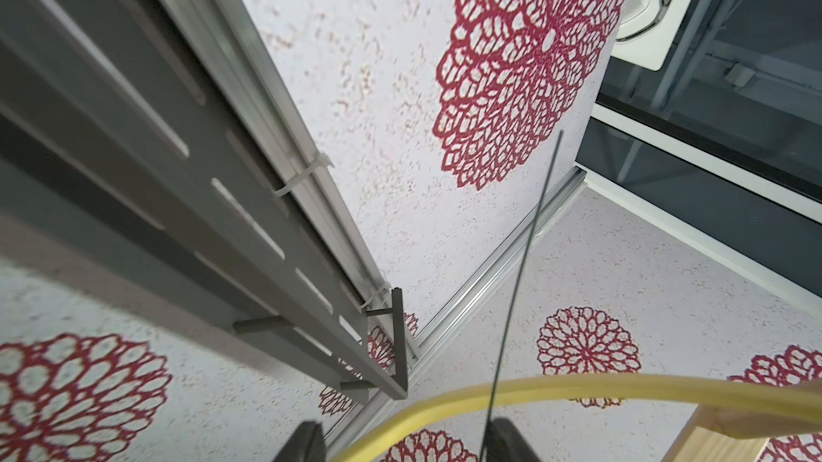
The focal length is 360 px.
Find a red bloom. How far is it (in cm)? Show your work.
Pixel: (584, 342)
Edge pixels: (537, 341), (630, 339)
Size in pixels = √((630 - 537)² + (341 - 339)²) = 93 px
Physical size ≈ 16.6 cm
Distance = focal length · physical size / size in pixels = 360 · 16.6 / 93 = 64.3 cm
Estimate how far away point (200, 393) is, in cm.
34.9
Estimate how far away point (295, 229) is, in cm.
25.5
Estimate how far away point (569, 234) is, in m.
0.767
